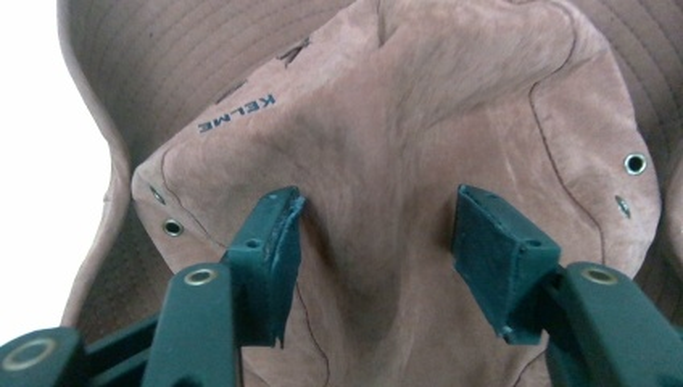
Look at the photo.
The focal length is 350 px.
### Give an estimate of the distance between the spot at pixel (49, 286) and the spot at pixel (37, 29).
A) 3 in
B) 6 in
B)

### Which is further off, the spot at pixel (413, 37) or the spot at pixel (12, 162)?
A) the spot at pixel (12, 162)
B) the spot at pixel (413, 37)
A)

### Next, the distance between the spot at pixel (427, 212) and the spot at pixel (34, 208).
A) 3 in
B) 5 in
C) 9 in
C)

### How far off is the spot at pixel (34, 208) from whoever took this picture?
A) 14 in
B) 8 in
B)

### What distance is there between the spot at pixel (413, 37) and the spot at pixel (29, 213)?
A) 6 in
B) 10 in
B)

